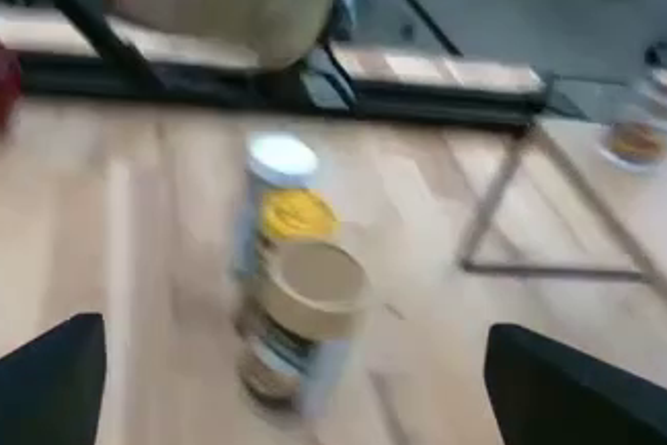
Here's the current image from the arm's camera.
How far must you still advance to be level with the lid at x=296, y=210 (mm)?
Answer:
295 millimeters
distance camera the jar at x=665, y=99
Give it in mm.
Answer:
416 millimeters
Is the jar at x=665, y=99 left or right of the robot hand?
Answer:
right
